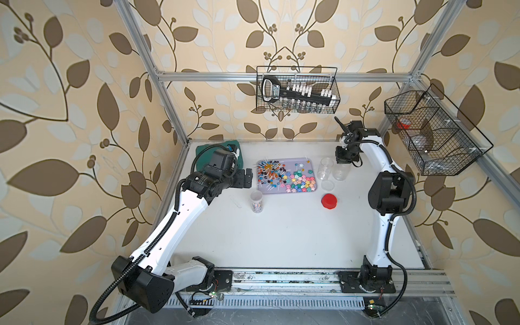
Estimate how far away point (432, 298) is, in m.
0.76
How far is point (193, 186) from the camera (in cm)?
49.8
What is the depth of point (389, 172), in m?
0.58
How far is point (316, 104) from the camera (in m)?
0.88
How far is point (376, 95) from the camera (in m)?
1.02
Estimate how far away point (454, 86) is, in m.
0.74
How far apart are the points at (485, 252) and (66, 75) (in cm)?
133.1
